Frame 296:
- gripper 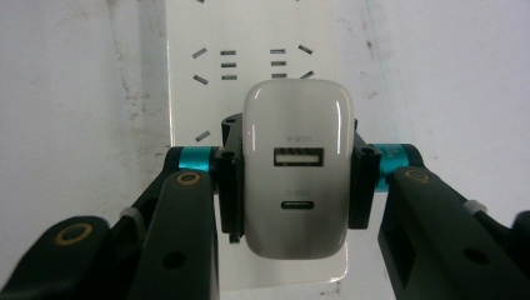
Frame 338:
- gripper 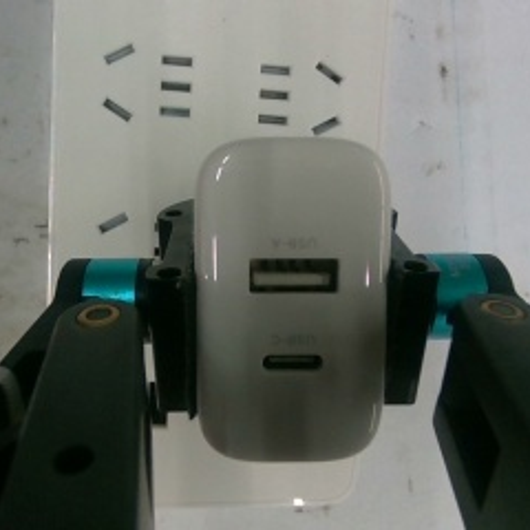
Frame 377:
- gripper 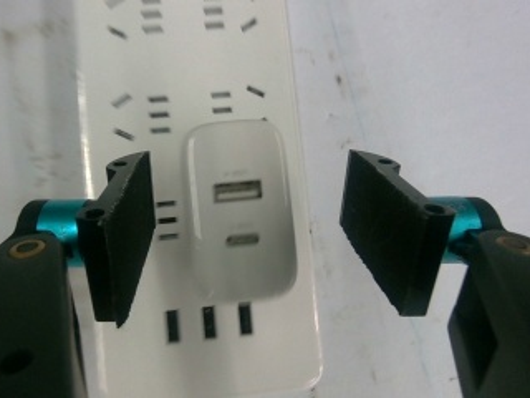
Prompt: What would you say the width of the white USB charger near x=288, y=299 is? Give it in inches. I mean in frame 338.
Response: 1.2

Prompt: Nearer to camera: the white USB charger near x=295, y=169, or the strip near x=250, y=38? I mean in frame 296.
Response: white USB charger

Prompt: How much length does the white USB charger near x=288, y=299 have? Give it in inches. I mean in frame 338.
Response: 2.2

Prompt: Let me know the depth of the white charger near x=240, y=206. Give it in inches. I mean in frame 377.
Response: 5.4

